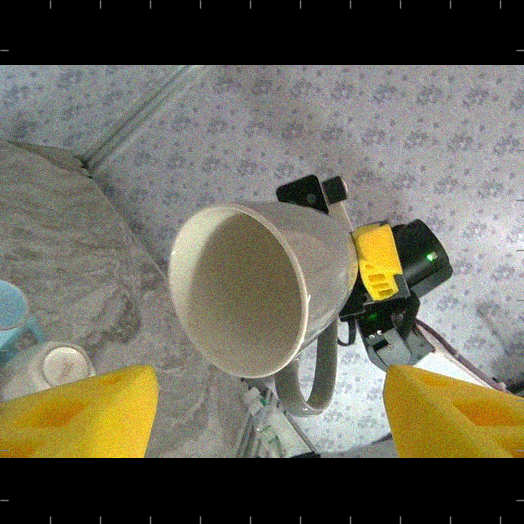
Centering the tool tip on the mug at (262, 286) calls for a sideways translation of 5 millimetres left.
